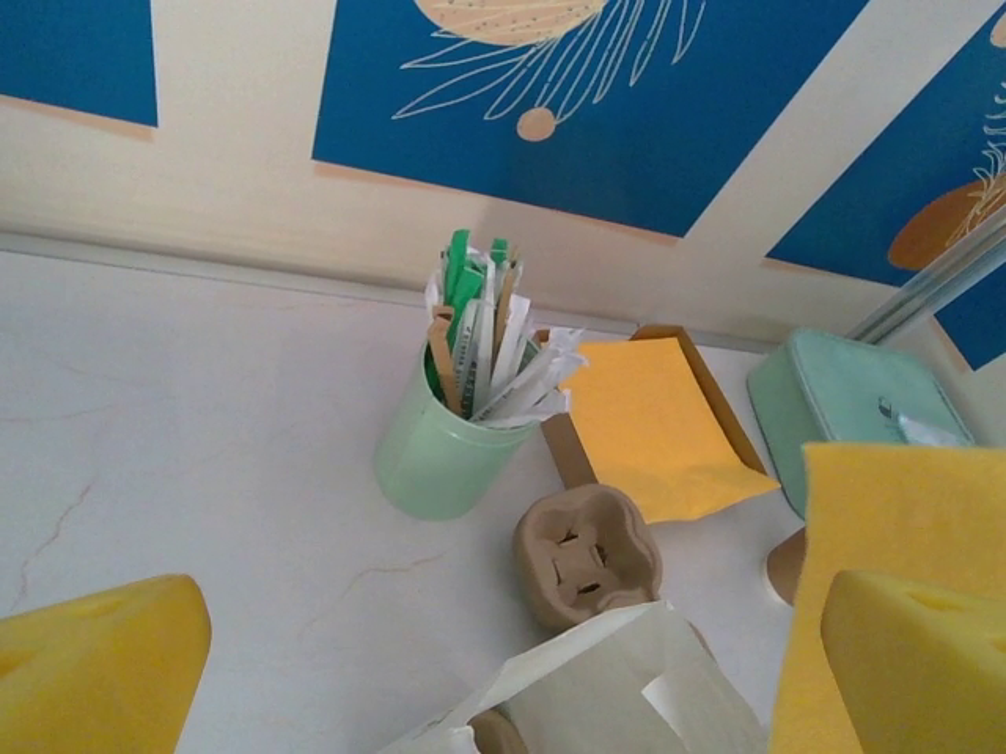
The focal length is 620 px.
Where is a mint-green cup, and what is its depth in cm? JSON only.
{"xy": [437, 462], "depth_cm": 46.2}
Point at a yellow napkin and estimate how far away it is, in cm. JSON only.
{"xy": [654, 440], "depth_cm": 64.0}
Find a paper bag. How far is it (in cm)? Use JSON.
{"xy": [626, 684], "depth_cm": 31.0}
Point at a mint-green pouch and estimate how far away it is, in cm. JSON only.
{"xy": [826, 388], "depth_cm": 71.7}
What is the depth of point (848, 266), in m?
0.806
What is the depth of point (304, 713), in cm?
41.9
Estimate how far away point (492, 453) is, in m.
0.450
